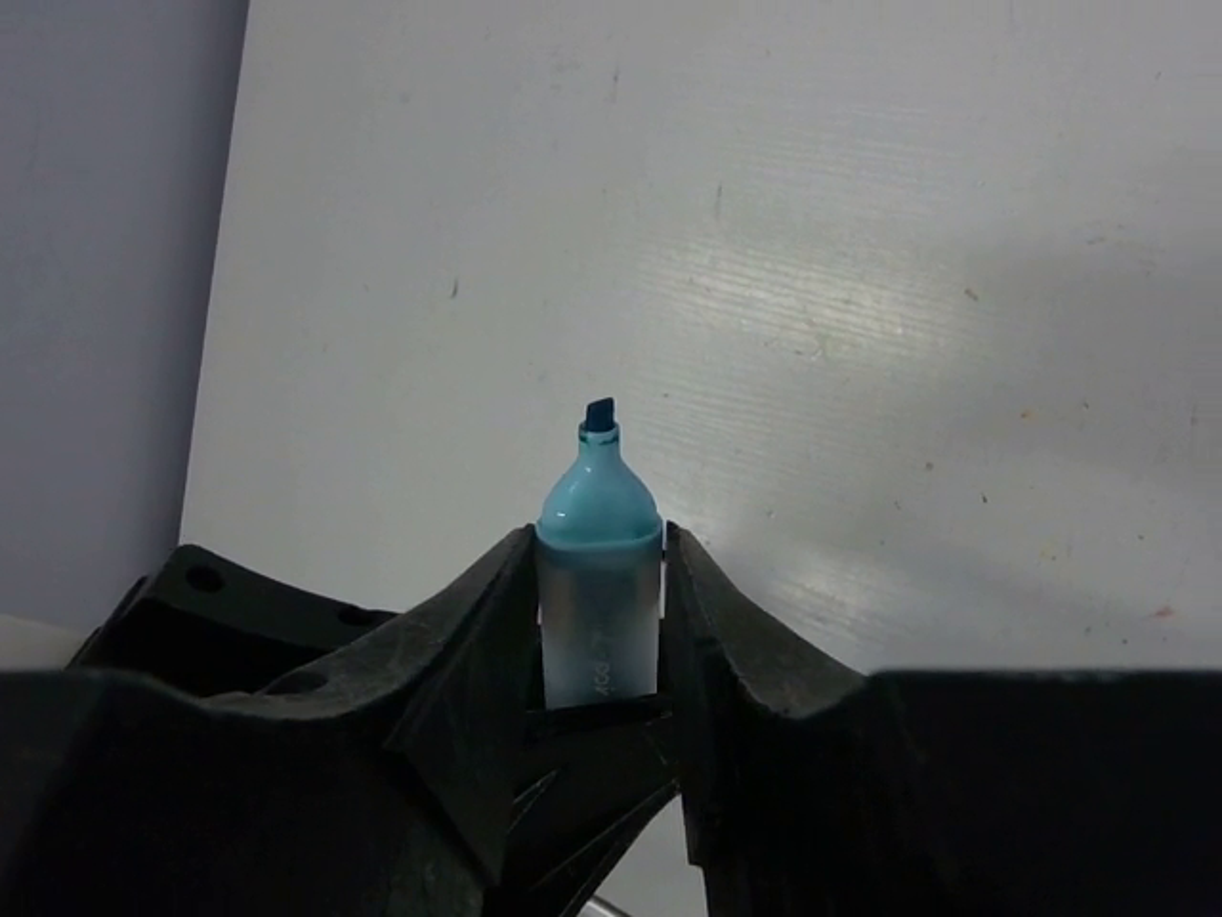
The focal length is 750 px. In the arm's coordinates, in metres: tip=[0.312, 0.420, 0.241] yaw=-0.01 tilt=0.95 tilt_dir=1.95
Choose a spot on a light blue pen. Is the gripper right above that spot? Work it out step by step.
Light blue pen: pixel (600, 524)
Spot straight below the gripper: (599, 547)
Gap right in the image ≈ 0.006 m
Gap up in the image ≈ 0.006 m
Image right, in the arm's axes = (cos(yaw), sin(yaw)) = (cos(-0.01), sin(-0.01)) = (1.000, -0.010)
Image up, in the arm's axes = (-sin(yaw), cos(yaw)) = (0.010, 1.000)
Move = gap right × image right + gap up × image up = 0.006 × (1.000, -0.010) + 0.006 × (0.010, 1.000) = (0.006, 0.006) m
Target = tip + move = (0.312, 0.420) + (0.006, 0.006) = (0.318, 0.426) m
Length of the move = √(0.006² + 0.006²) = 0.008 m
Lined up (within 0.02 m)? 0.008 < 0.02, so yes
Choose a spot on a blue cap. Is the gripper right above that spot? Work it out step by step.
Blue cap: pixel (600, 411)
Spot straight below the gripper: (599, 547)
Gap right in the image ≈ 0.008 m
Gap up in the image ≈ 0.027 m
Image right, in the arm's axes = (cos(yaw), sin(yaw)) = (cos(-0.01), sin(-0.01)) = (1.000, -0.010)
Image up, in the arm's axes = (-sin(yaw), cos(yaw)) = (0.010, 1.000)
Move = gap right × image right + gap up × image up = 0.008 × (1.000, -0.010) + 0.027 × (0.010, 1.000) = (0.008, 0.027) m
Target = tip + move = (0.312, 0.420) + (0.008, 0.027) = (0.320, 0.447) m
Length of the move = √(0.008² + 0.027²) = 0.028 m
Lined up (within 0.02 m)? 0.028 ≥ 0.02, so no
